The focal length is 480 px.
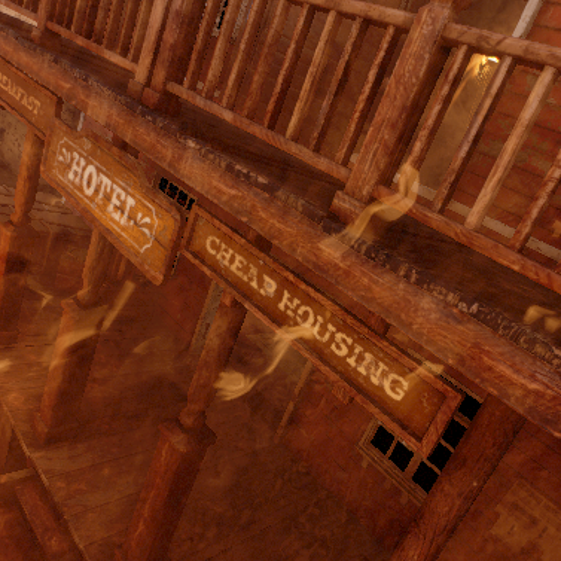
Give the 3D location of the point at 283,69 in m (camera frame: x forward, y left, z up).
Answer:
(2.64, -0.03, 1.13)

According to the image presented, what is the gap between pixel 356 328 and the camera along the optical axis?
2.10m

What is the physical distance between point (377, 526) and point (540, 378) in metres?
5.01

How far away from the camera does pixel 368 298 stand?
2020 millimetres

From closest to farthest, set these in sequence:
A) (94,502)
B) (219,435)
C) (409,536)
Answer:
1. (409,536)
2. (94,502)
3. (219,435)

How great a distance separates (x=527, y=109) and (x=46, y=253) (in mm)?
8858

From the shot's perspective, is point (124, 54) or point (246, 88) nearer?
point (124, 54)

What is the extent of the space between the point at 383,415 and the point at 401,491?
4.13m

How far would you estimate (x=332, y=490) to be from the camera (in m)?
6.19

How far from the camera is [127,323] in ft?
28.0

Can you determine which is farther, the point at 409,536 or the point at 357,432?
the point at 357,432

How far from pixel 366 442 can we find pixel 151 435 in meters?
2.73

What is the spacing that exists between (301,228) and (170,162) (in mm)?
1172

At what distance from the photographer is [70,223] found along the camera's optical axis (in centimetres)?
959

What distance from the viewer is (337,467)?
616 centimetres

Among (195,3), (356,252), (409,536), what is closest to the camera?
(356,252)

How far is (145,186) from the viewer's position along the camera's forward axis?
326 centimetres

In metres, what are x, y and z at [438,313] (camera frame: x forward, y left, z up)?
(1.79, -0.62, -0.13)

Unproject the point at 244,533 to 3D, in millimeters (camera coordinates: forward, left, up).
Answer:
(5193, 370, -2798)

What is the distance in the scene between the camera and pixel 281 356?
30.6 ft

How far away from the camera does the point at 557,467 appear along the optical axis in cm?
427

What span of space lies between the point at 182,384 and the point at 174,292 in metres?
1.96

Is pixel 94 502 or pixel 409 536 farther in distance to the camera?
pixel 94 502
